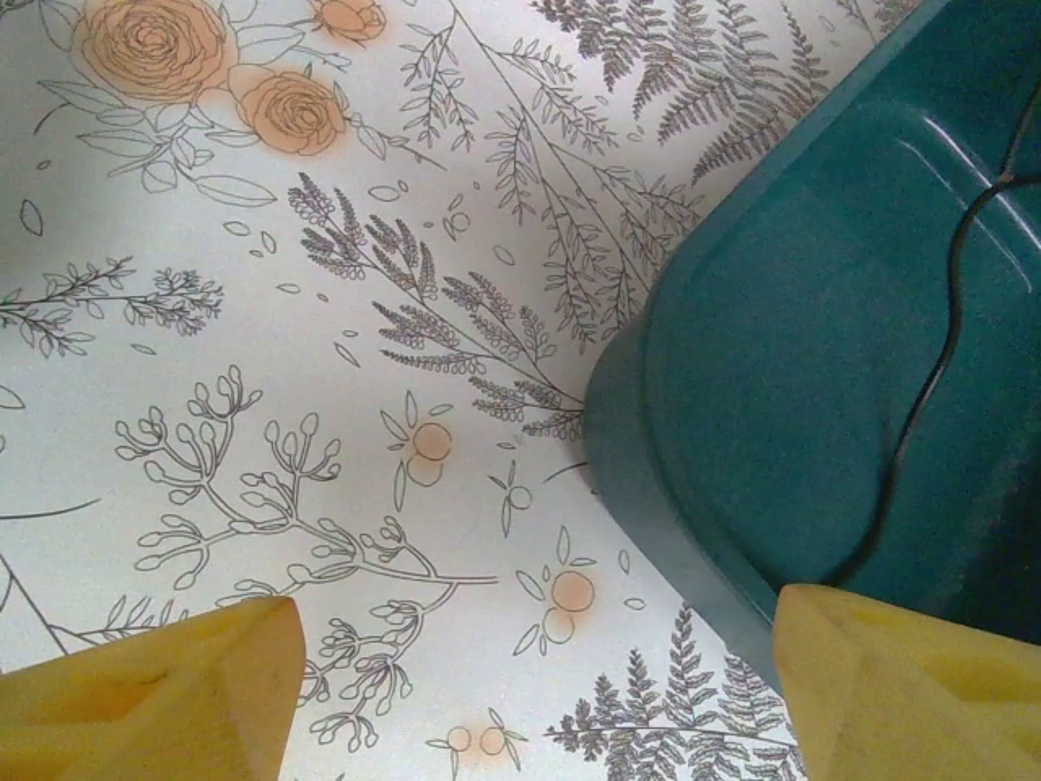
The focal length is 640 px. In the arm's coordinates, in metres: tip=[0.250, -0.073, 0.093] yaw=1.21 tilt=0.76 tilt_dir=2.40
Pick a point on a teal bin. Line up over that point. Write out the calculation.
Teal bin: at (745, 407)
Where the gripper would land: (434, 591)
Offset right in the picture ≈ 0.099 m
Offset up in the picture ≈ 0.055 m
Picture right, in the arm's axes = (cos(yaw), sin(yaw)) = (cos(1.21), sin(1.21)) = (0.353, 0.936)
Picture up, in the arm's axes = (-sin(yaw), cos(yaw)) = (-0.936, 0.353)
Move = offset right × picture right + offset up × picture up = 0.099 × (0.353, 0.936) + 0.055 × (-0.936, 0.353) = (-0.017, 0.112) m
New position = tip + move = (0.250, -0.073) + (-0.017, 0.112) = (0.233, 0.039) m
Distance to move = √((-0.017)² + 0.112²) = 0.113 m
Lined up before moving (within 0.02 m)? 0.113 ≥ 0.02, so no
